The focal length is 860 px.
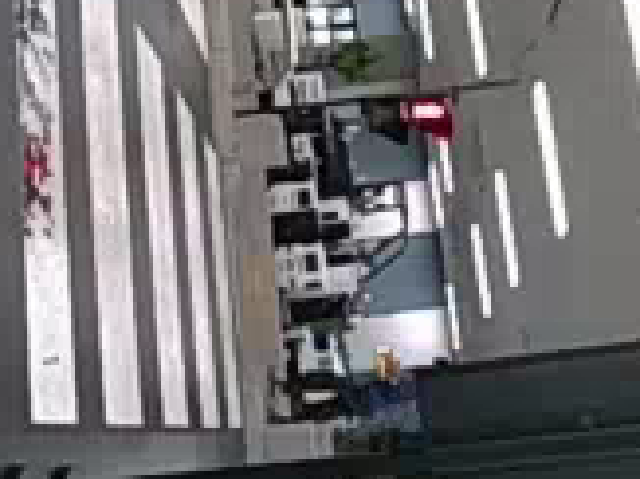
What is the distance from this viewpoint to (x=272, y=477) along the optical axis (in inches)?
65.04

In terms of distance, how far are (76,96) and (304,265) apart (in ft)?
16.535

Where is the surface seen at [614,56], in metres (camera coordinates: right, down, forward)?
(1.715, -1.070, 5.256)

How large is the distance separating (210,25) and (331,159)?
72.52 inches

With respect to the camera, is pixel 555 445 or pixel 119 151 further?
pixel 119 151

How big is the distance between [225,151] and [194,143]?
1.171 m

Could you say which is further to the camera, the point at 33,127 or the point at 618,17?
the point at 618,17

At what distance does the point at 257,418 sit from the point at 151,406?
3308 millimetres

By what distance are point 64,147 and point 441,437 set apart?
214.2 centimetres

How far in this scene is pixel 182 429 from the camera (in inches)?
180.98

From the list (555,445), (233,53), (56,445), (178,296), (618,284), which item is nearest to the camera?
(555,445)

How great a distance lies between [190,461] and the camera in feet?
15.468

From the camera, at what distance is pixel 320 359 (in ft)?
27.240

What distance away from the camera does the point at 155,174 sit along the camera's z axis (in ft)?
15.538

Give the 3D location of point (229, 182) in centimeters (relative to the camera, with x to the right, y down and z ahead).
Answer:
(-80.5, -49.0, 742.9)

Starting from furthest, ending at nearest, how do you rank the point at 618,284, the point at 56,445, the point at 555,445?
1. the point at 618,284
2. the point at 56,445
3. the point at 555,445

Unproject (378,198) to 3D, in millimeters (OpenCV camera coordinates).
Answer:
(566, -407, 8744)

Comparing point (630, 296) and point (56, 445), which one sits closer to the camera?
point (56, 445)

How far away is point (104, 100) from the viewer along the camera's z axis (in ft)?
12.804

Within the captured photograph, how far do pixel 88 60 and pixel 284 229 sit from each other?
4770mm

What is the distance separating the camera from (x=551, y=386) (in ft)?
5.682

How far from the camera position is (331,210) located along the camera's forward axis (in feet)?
27.610

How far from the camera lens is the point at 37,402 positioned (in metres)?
2.672
